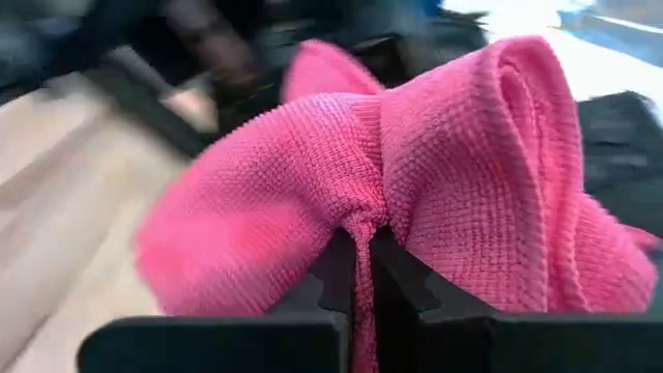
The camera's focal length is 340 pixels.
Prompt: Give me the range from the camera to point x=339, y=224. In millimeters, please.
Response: 95 mm

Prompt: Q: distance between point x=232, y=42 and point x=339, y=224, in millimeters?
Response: 94 mm

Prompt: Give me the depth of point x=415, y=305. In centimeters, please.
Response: 6.0 cm

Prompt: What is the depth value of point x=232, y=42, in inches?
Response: 5.5 in

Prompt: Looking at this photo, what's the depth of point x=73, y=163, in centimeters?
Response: 35.1 cm

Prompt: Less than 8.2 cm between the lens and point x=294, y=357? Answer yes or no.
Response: yes

